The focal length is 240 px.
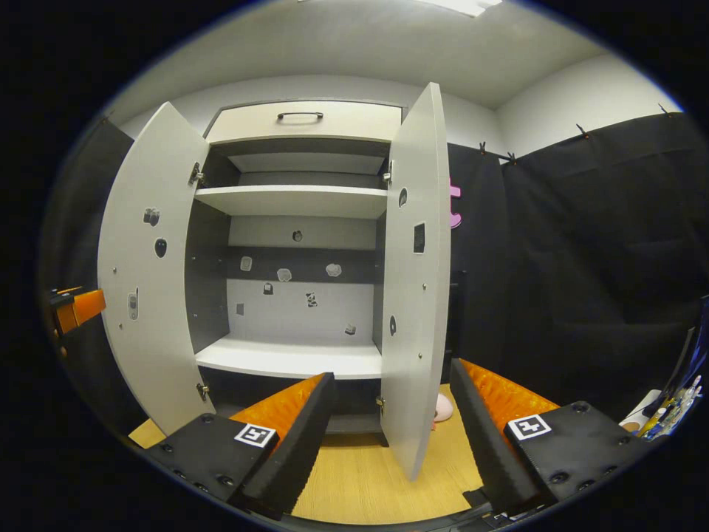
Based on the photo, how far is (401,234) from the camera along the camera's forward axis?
0.400 metres

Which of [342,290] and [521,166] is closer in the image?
[342,290]

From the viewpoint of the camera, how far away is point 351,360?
0.610m

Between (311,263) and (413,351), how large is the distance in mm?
583

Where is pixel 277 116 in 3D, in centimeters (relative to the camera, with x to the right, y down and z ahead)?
(-22.3, -44.5, 48.5)

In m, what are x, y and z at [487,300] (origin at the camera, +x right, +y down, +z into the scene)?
(0.678, 0.200, 1.059)

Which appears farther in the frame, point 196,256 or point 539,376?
point 539,376

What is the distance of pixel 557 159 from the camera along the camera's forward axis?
0.773m

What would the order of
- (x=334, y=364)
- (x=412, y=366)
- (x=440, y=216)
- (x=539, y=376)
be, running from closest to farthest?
(x=440, y=216) → (x=412, y=366) → (x=334, y=364) → (x=539, y=376)

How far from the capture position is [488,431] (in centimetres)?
5.9

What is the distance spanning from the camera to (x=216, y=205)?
0.594 metres

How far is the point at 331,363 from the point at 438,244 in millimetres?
495

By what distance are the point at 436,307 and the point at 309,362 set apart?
0.462m

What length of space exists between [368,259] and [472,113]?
2.256 metres

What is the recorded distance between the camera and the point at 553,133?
3.537 ft

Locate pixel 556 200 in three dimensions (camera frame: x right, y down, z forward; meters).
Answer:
(1.018, -0.402, 0.841)

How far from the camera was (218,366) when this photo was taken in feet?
1.553

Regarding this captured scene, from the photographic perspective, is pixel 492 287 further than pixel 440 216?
Yes

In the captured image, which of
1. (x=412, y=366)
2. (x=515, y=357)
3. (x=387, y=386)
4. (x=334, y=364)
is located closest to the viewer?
(x=412, y=366)

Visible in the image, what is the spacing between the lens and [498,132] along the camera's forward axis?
5.723ft

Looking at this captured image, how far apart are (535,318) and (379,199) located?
1.074 meters

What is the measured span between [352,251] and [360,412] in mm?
609

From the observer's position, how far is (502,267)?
108.0 centimetres
